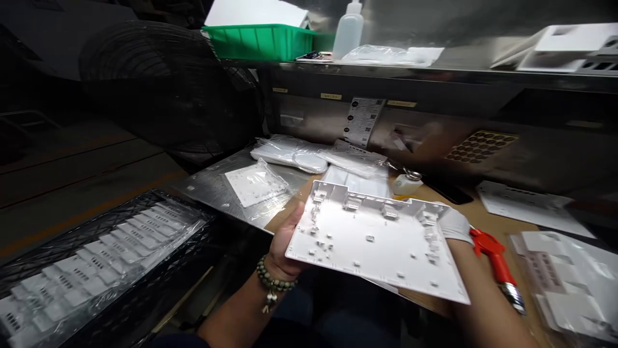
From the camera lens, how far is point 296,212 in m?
0.235

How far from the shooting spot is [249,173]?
567 millimetres

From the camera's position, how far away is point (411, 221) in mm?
259

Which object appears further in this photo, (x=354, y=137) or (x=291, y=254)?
(x=354, y=137)

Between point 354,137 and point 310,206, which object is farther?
point 354,137

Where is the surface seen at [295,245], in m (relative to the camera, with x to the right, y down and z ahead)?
(-0.016, 0.132, 0.214)

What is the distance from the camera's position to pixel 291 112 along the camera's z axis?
2.103 feet

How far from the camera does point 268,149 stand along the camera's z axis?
0.612m

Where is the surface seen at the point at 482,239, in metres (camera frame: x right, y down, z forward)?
(0.431, 0.208, 0.369)

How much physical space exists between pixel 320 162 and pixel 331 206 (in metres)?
0.324

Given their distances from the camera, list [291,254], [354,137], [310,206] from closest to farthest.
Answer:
[291,254]
[310,206]
[354,137]

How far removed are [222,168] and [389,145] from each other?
65.5 cm

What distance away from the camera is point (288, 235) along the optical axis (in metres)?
0.220

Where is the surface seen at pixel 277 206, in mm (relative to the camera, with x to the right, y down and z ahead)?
(-86, 121, 446)

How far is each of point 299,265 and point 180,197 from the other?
0.675 m

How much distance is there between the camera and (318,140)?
676mm

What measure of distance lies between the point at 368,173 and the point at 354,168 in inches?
2.15

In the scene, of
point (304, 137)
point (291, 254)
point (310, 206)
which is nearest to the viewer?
point (291, 254)

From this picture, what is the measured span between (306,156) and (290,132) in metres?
0.211

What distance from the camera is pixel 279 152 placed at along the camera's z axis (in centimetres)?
60.1

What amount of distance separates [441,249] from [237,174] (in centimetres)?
58.9

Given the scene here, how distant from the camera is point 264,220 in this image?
0.415m
